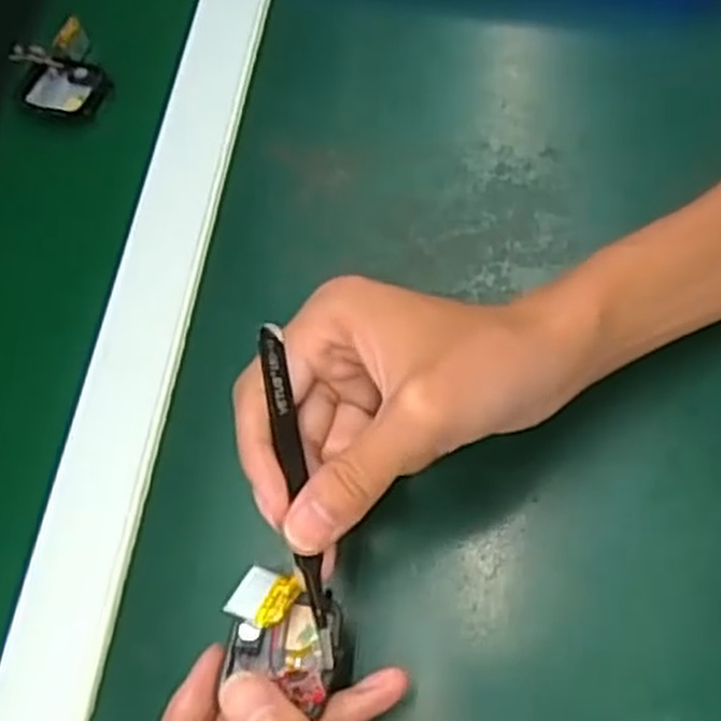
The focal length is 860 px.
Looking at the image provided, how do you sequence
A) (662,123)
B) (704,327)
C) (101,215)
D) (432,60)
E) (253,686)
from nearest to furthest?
(253,686) < (704,327) < (662,123) < (432,60) < (101,215)

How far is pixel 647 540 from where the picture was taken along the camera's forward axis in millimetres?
359

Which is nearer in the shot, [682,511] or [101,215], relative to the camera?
[682,511]

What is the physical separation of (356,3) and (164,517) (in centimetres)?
32.6

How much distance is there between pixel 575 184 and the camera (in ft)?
1.445

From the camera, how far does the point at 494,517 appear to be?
376mm

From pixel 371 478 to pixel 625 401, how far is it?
137 millimetres

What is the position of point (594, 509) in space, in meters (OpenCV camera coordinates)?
(0.103, 0.065, 0.367)

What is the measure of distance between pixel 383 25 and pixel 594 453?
29.9cm

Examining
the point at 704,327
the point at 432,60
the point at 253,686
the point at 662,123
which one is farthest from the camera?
the point at 432,60

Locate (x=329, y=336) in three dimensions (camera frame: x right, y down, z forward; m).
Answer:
(-0.010, -0.009, 0.321)

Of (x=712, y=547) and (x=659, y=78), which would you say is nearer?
(x=712, y=547)

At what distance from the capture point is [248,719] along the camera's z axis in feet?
0.967

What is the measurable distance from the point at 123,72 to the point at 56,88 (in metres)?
0.366

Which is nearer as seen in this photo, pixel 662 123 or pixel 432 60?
pixel 662 123

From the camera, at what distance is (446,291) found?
0.424 m

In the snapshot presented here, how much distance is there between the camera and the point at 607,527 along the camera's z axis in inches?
14.32

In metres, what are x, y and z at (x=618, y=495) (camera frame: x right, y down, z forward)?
(0.114, 0.059, 0.367)

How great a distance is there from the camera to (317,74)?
502 millimetres

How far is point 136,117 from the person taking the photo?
34.54 inches

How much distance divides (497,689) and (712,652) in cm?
8.8

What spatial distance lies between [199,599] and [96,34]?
628 millimetres

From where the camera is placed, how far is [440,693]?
35.5 centimetres
